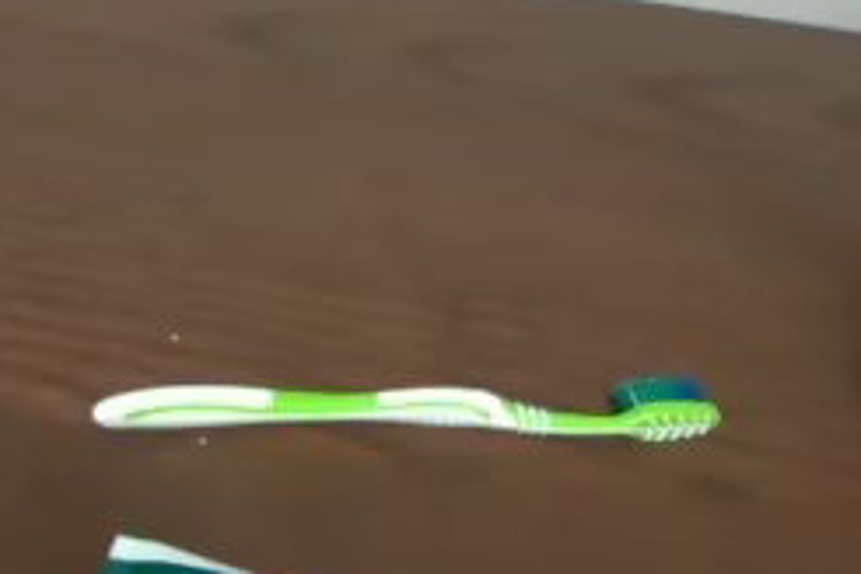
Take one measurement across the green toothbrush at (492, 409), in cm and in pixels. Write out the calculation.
Physical span ≈ 18.8 cm
Edges: (96, 409), (715, 409)
Span in the image = 715 - 96 = 619 px
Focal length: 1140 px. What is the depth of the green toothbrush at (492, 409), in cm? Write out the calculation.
Depth = focal length * physical span / span in the image = 1140 * 18.8 / 619 = 34.6 cm
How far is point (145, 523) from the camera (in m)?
0.293
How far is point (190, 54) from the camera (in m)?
0.506
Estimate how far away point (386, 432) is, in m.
0.331
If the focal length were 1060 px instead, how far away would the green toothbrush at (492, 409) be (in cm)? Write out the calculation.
Depth = focal length * physical span / span in the image = 1060 * 18.8 / 619 = 32.2 cm
